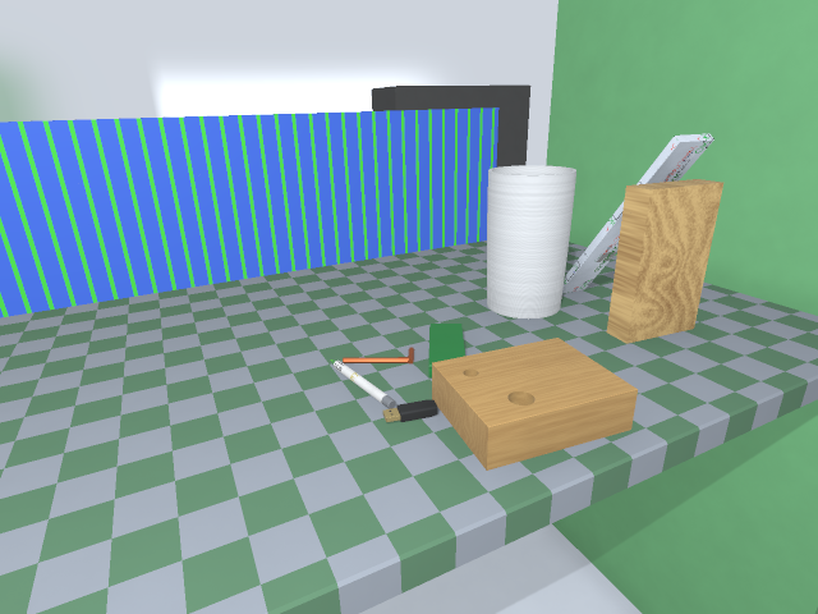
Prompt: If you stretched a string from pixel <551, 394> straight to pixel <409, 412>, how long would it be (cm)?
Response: about 11 cm

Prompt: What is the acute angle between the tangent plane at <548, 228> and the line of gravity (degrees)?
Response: about 1°

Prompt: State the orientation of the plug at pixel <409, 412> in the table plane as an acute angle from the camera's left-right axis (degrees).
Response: about 16°

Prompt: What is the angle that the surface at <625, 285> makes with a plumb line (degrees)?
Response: about 0°

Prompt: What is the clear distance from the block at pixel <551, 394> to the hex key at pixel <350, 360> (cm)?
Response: about 7 cm

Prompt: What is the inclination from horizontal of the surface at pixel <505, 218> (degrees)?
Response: about 89°

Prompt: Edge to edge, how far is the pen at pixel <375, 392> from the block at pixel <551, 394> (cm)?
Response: about 3 cm

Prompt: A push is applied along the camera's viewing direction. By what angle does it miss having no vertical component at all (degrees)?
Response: about 22°

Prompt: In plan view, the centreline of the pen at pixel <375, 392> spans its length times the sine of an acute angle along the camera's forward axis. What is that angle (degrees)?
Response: about 53°

